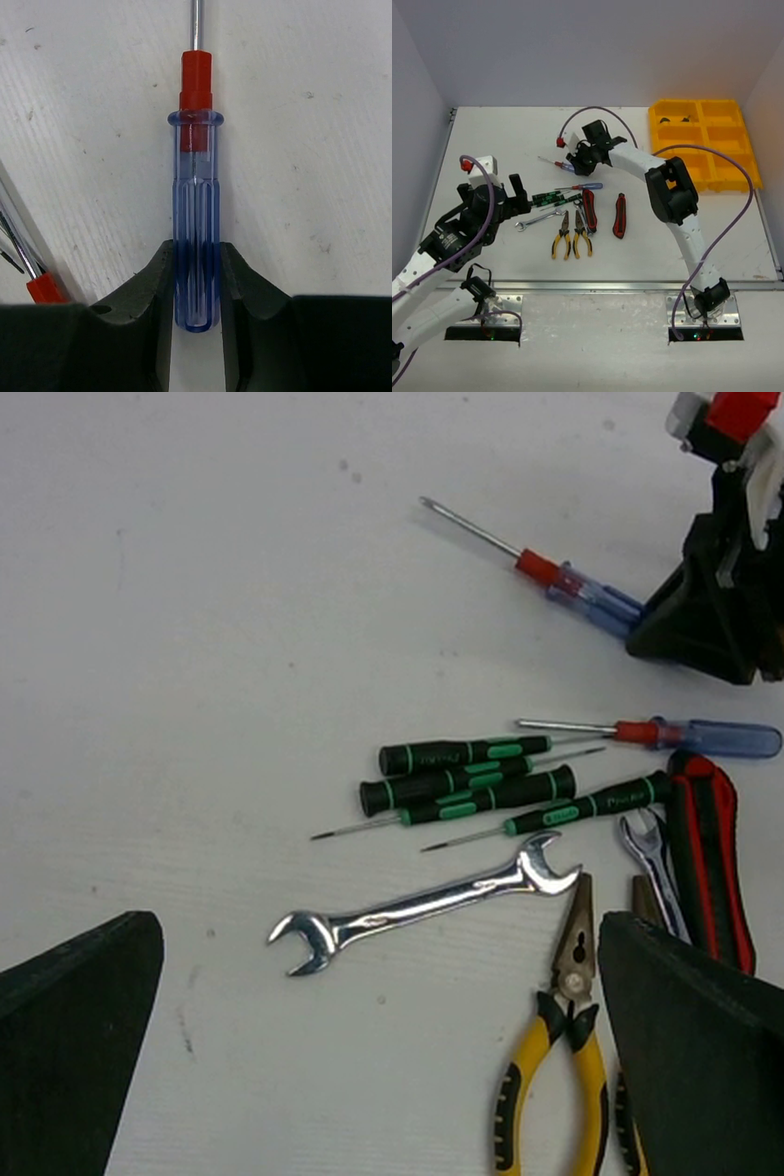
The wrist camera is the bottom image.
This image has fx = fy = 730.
1. How far is the silver wrench located at 420,908 from my fingertips in cm? Format: JSON
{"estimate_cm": 23.0}
